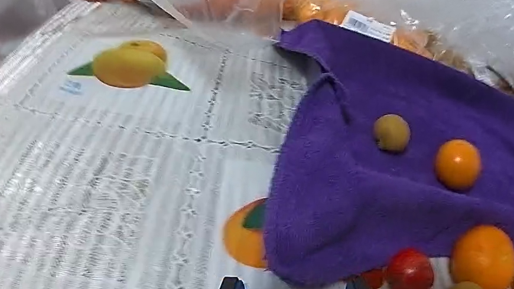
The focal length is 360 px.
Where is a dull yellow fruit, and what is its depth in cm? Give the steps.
Position in the image: (390, 130)
Edges: (391, 114), (391, 152)
Apparent size = 152 - 114 = 38 px
True size ≈ 2.6 cm
Distance from the camera = focal length × true size / apparent size = 360 × 2.6 / 38 = 24.6 cm
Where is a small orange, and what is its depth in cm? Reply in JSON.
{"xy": [456, 160], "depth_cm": 22.3}
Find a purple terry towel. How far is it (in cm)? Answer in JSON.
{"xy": [345, 203], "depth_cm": 15.7}
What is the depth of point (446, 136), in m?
0.292
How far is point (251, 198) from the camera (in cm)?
18.6
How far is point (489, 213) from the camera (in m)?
0.180
